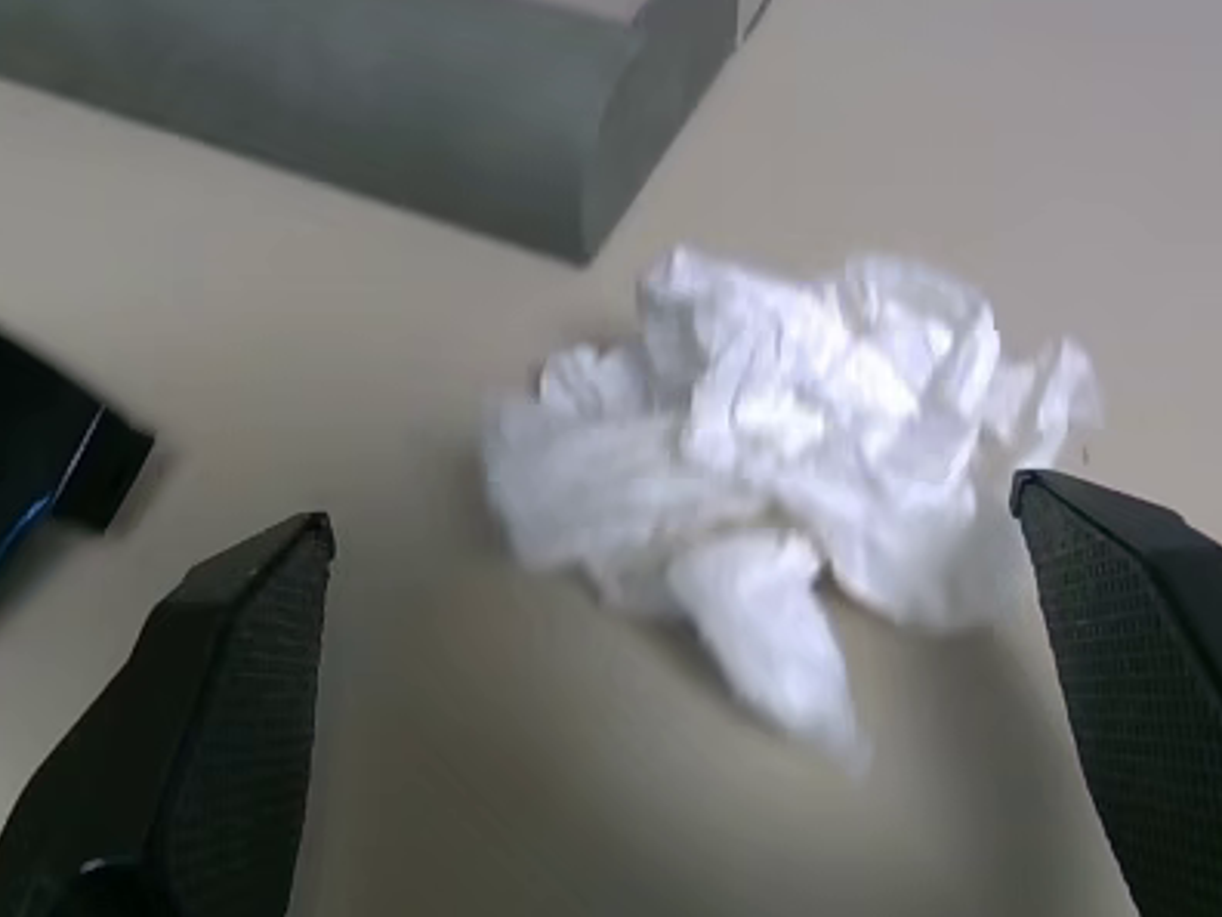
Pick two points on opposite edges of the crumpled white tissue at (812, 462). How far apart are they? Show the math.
Actual size ≈ 5.4 cm
Opposite edges: (628, 342), (1003, 587)
Size in the image = √((1003 − 628)² + (587 − 342)²) = 448 px
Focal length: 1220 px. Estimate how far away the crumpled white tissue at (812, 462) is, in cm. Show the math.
Distance from the camera = focal length × actual size ÷ size in the image = 1220 × 5.4 ÷ 448 = 14.7 cm
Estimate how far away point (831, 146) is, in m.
0.19
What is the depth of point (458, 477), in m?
0.15
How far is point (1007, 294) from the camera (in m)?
0.17
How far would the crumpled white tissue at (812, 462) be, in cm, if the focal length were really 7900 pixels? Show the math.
Distance from the camera = focal length × actual size ÷ size in the image = 7900 × 5.4 ÷ 448 = 95.2 cm
